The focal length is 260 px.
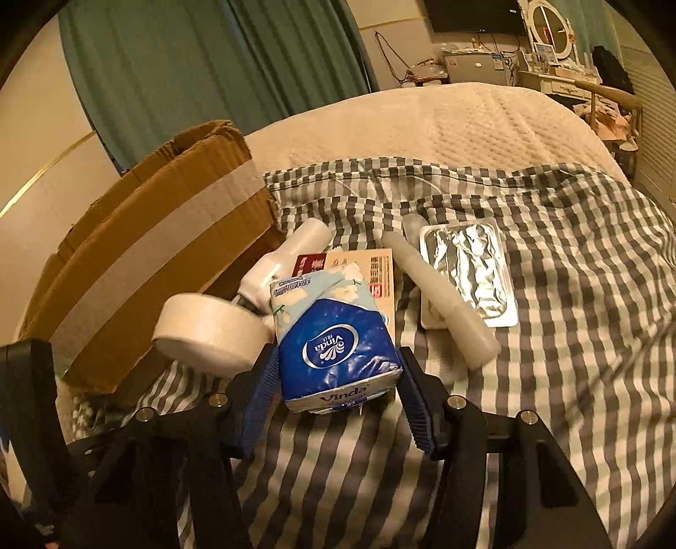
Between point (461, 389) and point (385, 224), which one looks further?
point (385, 224)

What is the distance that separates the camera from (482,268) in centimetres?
16.8

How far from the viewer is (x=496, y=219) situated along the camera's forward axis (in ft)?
0.647

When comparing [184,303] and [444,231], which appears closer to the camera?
[184,303]

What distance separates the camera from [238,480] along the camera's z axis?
12.4 centimetres

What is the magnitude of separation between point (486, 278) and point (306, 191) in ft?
0.722

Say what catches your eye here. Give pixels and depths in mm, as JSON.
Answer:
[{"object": "blue tissue pack", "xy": [334, 338], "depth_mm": 108}, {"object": "flat carton", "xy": [380, 270], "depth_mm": 173}]

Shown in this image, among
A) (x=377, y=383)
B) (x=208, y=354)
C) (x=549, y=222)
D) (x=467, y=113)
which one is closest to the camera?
(x=377, y=383)

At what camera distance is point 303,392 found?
9.6 cm

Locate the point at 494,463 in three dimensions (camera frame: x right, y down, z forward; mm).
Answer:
(80, 93, 91)

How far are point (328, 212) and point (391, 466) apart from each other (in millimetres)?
237

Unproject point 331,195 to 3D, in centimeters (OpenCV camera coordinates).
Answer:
(-0.7, -9.5, 27.3)

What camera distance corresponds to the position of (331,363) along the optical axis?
101 mm

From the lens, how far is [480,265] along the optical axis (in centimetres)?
17.0

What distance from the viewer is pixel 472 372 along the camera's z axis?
135mm

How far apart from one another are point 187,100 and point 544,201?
1.770 metres

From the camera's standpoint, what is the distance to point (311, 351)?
106 millimetres

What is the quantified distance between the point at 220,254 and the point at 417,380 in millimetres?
188
